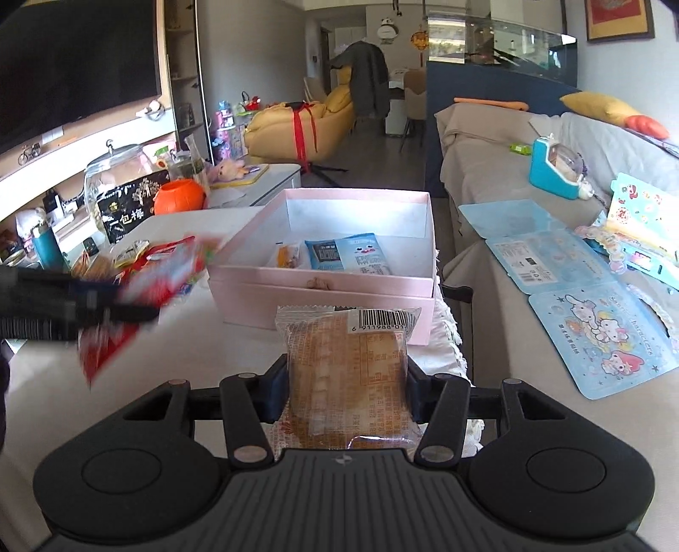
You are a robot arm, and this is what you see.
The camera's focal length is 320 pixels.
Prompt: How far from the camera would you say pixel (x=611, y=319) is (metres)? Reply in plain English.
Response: Its depth is about 0.35 m.

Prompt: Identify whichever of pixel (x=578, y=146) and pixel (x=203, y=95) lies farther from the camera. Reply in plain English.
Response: Pixel (x=203, y=95) is more distant.

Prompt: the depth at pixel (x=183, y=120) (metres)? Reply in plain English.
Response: I'd say 2.24 m.

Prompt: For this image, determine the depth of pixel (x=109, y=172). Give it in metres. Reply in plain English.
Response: Roughly 0.73 m from the viewpoint.

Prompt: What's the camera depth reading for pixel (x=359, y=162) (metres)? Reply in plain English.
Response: About 2.70 m from the camera.

